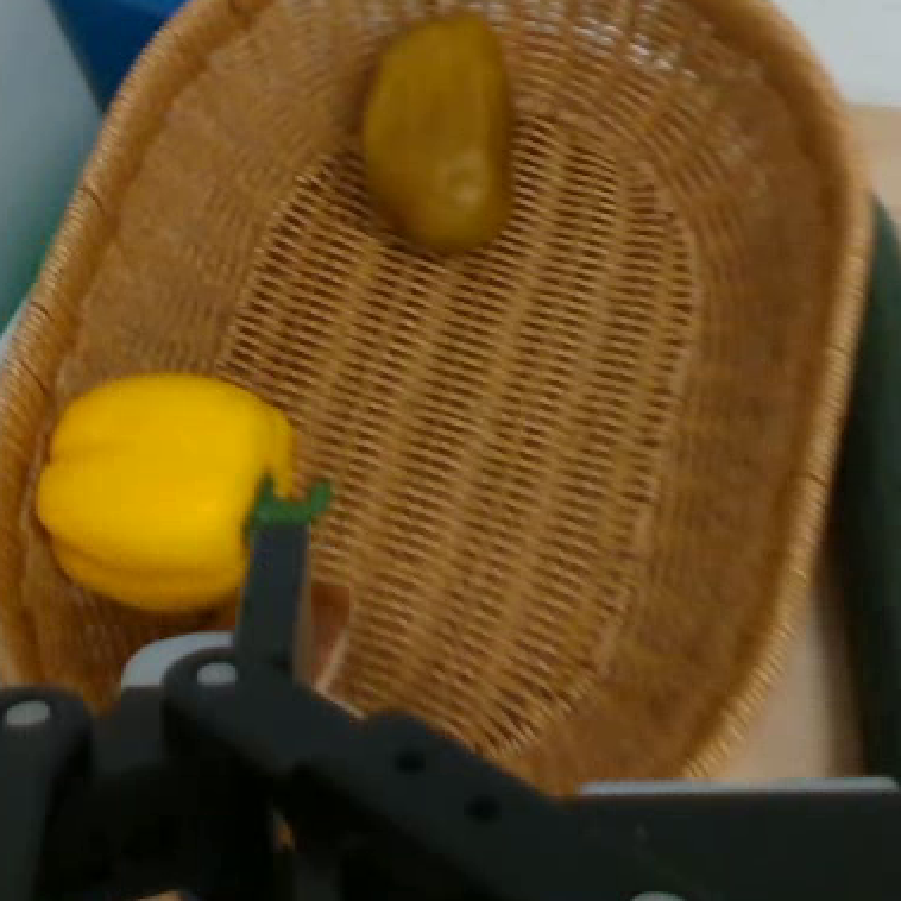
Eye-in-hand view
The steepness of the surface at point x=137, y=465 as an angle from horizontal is 3°.
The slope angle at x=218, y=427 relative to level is 20°.
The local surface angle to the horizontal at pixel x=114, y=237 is 82°.
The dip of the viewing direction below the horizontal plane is 66°.
